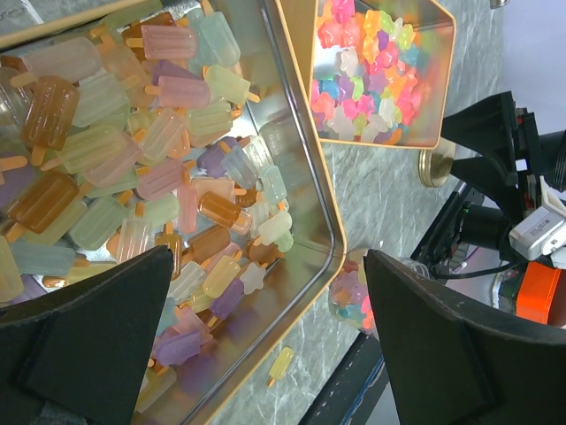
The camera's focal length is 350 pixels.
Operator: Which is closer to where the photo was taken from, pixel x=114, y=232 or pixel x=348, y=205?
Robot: Pixel x=114, y=232
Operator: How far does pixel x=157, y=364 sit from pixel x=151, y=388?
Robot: ~1.3 centimetres
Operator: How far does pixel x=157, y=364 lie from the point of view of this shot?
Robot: ~20.2 centimetres
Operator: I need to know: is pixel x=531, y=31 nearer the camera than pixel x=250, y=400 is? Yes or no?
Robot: No
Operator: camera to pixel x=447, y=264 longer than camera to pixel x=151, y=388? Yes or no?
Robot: Yes
